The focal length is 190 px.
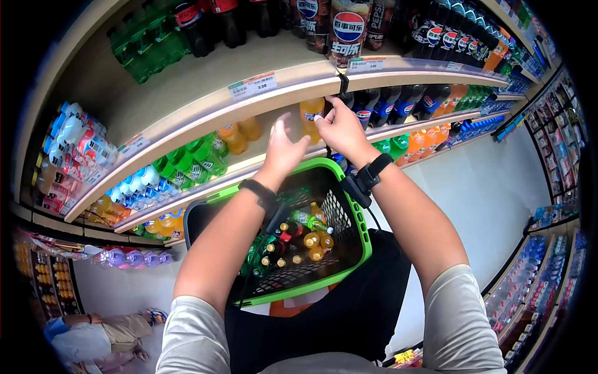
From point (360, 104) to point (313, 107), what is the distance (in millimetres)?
146

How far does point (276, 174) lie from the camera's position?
34.3 cm

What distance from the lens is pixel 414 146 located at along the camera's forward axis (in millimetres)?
782

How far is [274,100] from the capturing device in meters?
0.310

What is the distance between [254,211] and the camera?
0.305 m

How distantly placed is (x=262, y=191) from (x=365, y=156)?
7.04 inches

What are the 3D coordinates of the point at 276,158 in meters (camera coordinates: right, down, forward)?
(-0.044, -0.059, 0.349)

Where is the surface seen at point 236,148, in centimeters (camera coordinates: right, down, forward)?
(-19.5, -13.1, 56.2)

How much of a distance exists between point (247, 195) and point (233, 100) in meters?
0.168

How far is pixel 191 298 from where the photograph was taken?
200 millimetres

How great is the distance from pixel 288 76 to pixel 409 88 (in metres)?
0.376

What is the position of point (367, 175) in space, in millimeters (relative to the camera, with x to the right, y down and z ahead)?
(108, -23, 294)

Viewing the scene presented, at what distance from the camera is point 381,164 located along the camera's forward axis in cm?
27.6

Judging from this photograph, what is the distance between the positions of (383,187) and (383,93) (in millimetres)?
349

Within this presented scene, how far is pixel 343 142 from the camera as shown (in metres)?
0.314

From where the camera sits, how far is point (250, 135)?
23.03 inches

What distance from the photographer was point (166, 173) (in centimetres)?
45.2

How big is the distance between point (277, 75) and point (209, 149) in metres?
0.280
